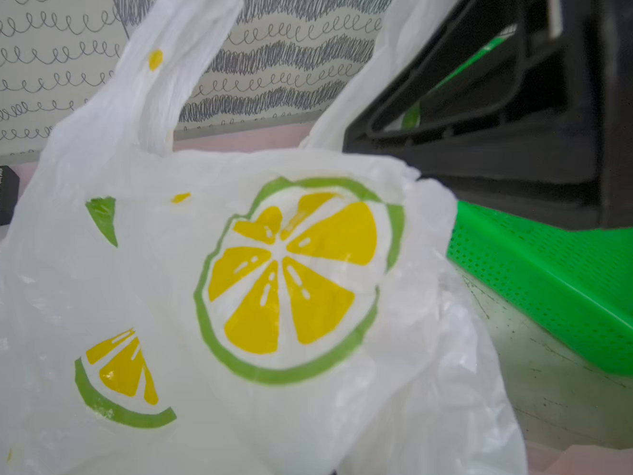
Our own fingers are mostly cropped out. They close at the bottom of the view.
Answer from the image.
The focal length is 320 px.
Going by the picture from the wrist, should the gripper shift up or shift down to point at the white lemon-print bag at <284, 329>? up
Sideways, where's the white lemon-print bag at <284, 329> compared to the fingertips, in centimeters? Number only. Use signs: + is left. 0.7
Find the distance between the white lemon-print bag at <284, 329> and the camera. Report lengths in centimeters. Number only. 9.0
